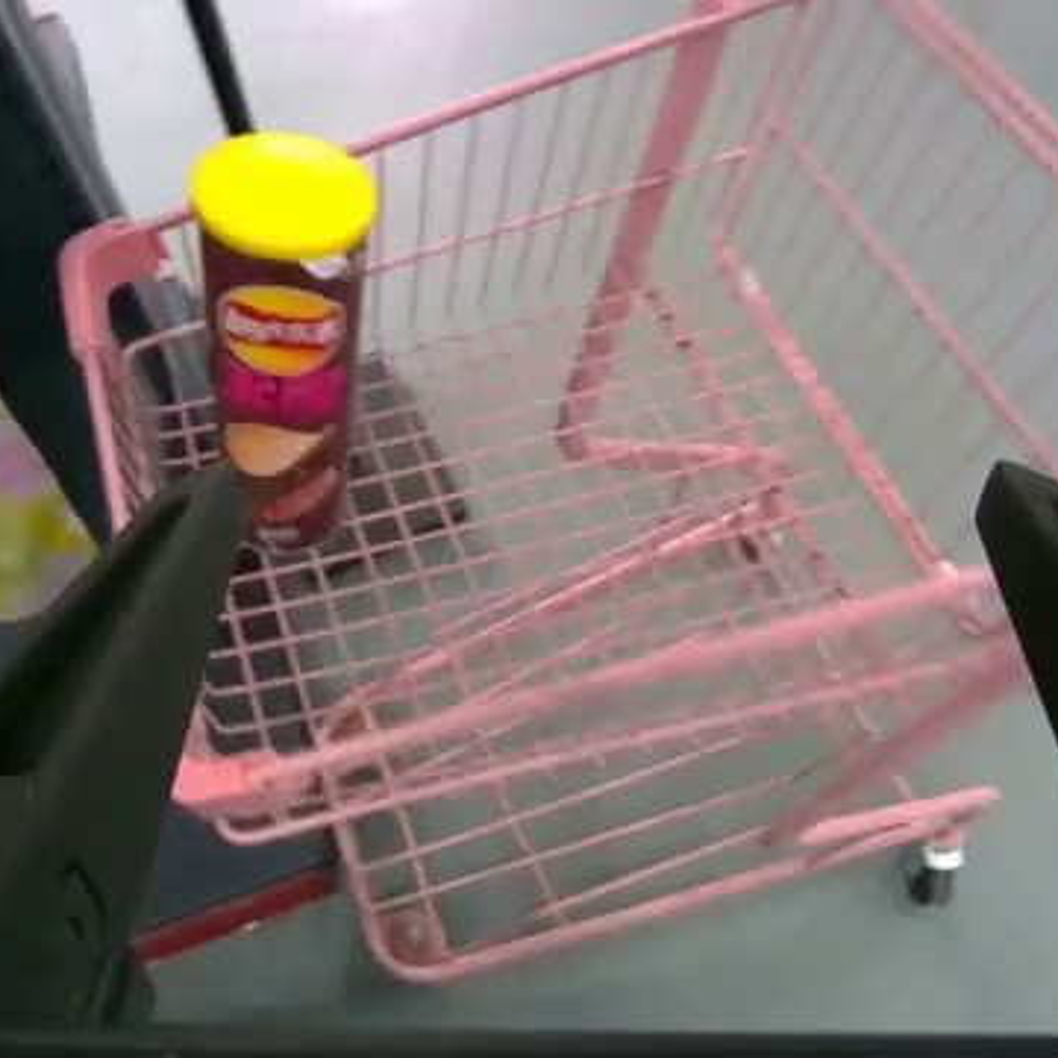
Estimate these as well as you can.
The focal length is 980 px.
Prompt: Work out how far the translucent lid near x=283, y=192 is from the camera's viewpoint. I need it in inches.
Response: 14.5 in.

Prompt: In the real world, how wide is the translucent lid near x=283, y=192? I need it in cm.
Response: 6.7 cm.

